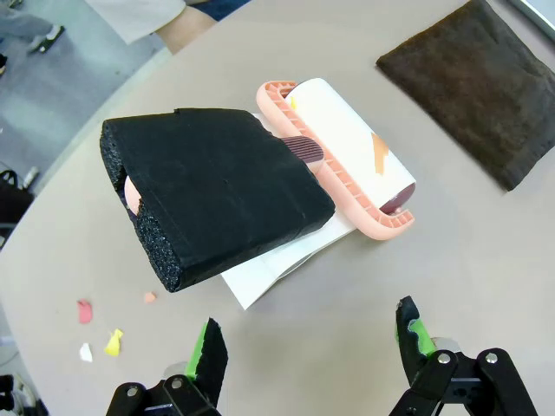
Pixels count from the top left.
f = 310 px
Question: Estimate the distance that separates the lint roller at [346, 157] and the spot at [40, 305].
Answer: Approximately 36.4 cm

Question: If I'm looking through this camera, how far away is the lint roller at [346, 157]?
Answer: Approximately 18.8 cm

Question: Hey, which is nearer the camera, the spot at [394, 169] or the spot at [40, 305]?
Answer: The spot at [394, 169]

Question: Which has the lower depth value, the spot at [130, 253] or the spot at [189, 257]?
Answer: The spot at [189, 257]

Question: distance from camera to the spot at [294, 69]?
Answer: Approximately 27.3 cm

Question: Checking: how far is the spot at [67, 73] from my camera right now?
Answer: Approximately 137.1 cm

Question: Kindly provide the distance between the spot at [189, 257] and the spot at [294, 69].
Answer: Approximately 23.5 cm

